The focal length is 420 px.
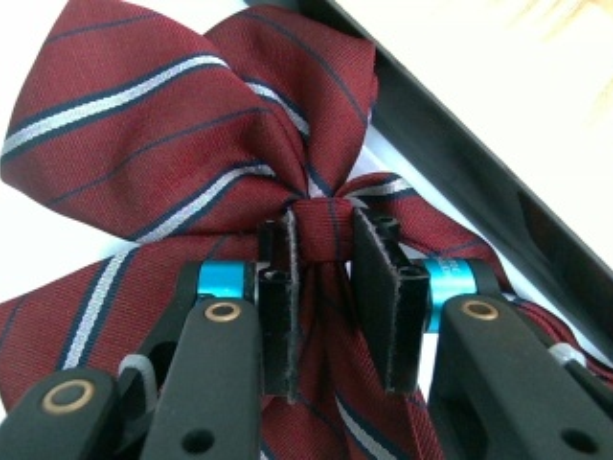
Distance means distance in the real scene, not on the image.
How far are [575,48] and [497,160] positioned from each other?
0.066 meters

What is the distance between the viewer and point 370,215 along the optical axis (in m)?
0.093

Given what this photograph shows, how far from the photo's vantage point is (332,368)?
9.5 centimetres

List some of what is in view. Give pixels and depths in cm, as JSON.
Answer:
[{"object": "striped wings", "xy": [165, 125], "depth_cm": 9.4}]

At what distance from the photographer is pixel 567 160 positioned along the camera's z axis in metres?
0.130

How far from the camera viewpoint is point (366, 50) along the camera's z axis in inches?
3.71

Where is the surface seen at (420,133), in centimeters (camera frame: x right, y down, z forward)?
(3.1, -2.7, 11.6)

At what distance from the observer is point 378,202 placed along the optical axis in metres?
0.099

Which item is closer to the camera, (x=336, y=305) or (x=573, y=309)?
(x=336, y=305)

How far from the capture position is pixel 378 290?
3.32 inches

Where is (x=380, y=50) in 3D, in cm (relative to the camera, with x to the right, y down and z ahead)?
(1.8, -4.3, 10.2)

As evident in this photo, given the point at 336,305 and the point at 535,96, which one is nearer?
the point at 336,305

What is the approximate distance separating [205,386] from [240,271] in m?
0.032

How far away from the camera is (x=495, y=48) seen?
133 mm

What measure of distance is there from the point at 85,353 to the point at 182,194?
41 mm

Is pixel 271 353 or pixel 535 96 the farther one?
pixel 535 96

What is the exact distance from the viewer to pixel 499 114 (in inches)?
5.11

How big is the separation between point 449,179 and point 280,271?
0.064 meters
